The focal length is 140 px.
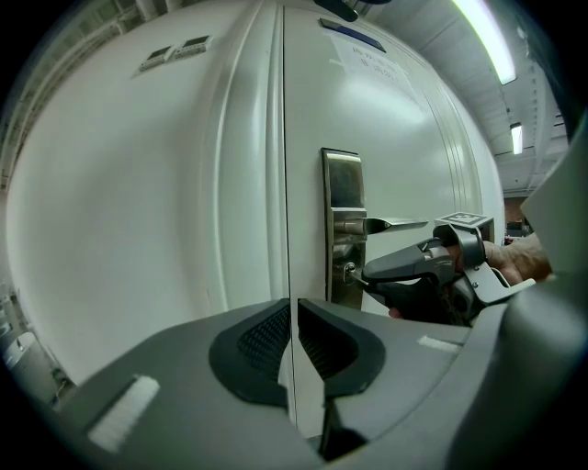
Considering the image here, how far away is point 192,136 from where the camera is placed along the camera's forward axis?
154mm

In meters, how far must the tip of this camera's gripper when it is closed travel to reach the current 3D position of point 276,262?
0.088

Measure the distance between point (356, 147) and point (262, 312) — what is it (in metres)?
0.275

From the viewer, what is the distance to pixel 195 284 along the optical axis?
6.62 inches

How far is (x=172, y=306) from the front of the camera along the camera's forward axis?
160 mm

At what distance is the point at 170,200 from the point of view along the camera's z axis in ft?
0.508

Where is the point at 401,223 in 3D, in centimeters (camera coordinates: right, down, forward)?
(14.0, -1.2, 15.4)

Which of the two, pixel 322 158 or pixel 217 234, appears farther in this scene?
pixel 322 158

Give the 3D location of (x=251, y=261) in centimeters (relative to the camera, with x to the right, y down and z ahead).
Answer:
(-5.5, 3.7, 17.5)

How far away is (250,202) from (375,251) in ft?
0.731

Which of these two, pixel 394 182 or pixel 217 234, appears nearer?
pixel 217 234

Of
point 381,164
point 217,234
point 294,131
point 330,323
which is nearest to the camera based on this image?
point 330,323

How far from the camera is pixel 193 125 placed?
153mm

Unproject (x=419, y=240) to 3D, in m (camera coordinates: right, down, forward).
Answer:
(0.288, 0.017, 0.254)

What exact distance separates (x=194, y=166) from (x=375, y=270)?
0.278m

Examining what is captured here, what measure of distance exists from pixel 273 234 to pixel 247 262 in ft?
0.168

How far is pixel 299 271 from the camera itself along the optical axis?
0.203m

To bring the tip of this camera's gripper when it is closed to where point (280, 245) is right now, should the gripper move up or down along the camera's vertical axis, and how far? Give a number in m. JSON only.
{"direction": "up", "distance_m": 0.035}

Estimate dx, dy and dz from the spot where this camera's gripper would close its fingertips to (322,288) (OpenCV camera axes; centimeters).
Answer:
(3.8, 3.7, 10.1)

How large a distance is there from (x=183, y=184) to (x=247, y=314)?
189 mm

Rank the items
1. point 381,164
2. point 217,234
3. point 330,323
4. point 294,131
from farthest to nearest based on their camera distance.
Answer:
point 381,164 → point 294,131 → point 217,234 → point 330,323

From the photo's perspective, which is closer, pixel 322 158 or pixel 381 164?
pixel 322 158

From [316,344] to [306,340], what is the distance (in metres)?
0.015

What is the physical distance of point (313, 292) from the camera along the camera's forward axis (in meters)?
0.209

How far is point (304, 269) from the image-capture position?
0.204 m

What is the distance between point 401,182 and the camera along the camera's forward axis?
23.6cm

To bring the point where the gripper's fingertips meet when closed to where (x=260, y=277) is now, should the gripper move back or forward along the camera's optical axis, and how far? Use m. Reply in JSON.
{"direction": "forward", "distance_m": 0.071}
